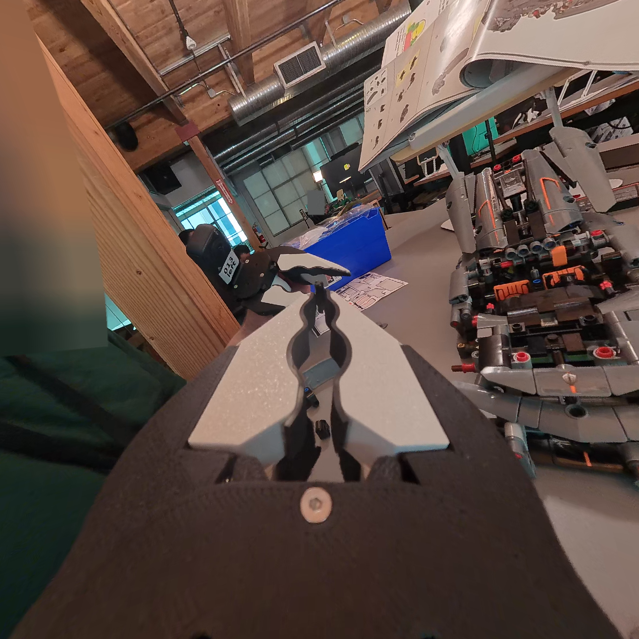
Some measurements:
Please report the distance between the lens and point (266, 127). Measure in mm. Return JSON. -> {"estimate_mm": 4998}
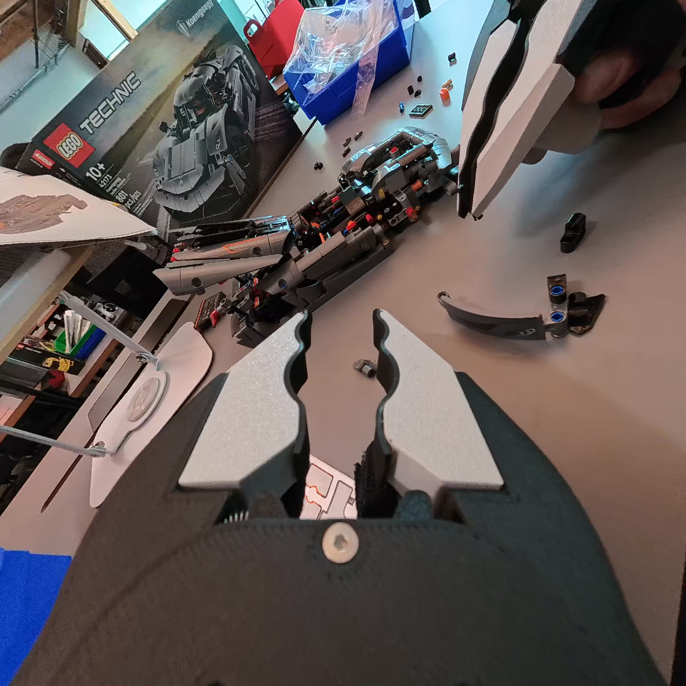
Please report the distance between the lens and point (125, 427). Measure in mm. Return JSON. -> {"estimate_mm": 384}
